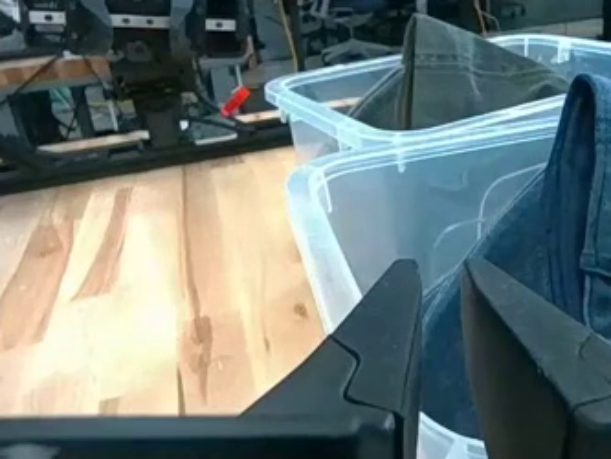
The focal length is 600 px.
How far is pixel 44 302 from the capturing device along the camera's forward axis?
0.485 meters

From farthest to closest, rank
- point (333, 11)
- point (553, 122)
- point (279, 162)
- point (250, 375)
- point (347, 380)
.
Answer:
point (333, 11)
point (279, 162)
point (250, 375)
point (553, 122)
point (347, 380)

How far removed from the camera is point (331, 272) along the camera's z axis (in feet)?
0.594

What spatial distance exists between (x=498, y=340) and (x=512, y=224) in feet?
0.616

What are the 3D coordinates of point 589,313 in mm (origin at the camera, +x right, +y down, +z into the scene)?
(111, 33, 222)

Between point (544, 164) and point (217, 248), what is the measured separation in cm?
31.8

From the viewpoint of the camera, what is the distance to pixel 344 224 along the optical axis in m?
0.258

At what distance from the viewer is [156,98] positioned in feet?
2.342

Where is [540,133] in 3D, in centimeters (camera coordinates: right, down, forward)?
(11.2, -4.6, 27.2)

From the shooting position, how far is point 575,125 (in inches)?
9.54

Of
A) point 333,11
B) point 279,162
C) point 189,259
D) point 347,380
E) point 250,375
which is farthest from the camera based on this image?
point 333,11

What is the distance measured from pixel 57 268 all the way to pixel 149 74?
269mm

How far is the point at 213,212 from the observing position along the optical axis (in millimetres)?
599

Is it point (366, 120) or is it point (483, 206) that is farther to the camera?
point (366, 120)

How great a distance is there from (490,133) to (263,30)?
4.767 metres

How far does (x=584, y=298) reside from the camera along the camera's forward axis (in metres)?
0.226

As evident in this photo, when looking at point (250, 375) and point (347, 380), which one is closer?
point (347, 380)

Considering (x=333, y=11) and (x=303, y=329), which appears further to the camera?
(x=333, y=11)

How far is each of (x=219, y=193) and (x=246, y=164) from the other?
80mm

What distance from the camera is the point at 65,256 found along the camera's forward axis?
55.2cm

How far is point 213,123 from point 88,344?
40.0cm

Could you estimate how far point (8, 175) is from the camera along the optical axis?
71.4cm

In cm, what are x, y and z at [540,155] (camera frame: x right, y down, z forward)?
(11.4, -3.6, 27.6)
